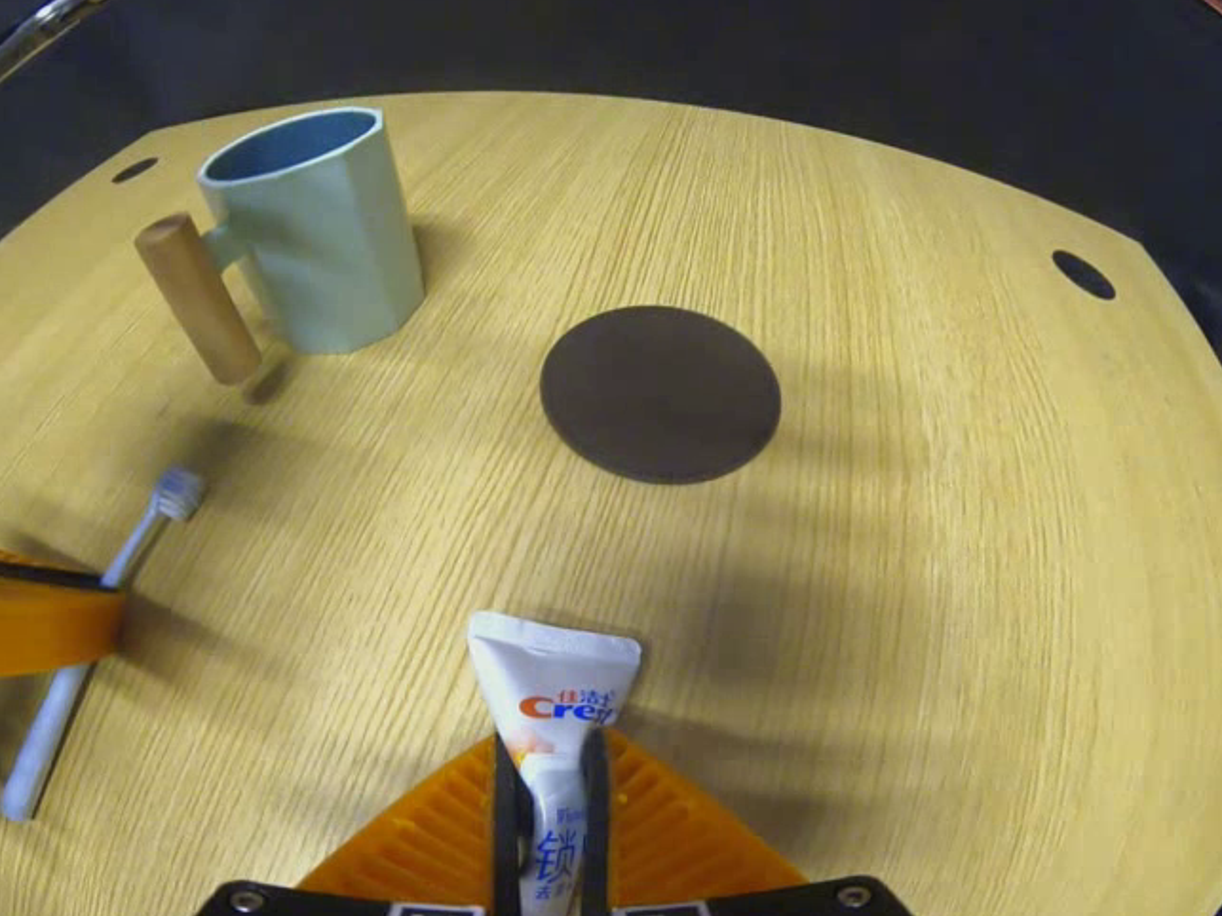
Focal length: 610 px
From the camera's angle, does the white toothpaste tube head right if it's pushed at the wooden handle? No
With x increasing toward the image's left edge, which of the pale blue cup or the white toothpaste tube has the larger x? The pale blue cup
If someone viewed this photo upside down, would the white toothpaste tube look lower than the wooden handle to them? No
